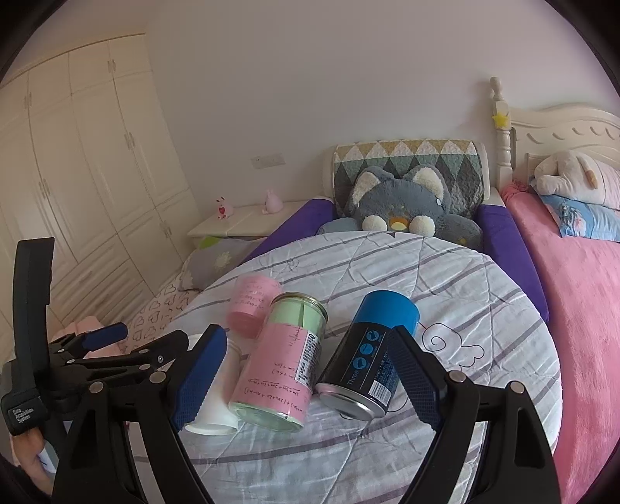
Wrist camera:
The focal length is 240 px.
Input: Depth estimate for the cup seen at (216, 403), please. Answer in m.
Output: 0.179 m
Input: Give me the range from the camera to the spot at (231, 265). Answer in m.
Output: 1.135 m
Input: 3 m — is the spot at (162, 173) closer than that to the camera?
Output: yes
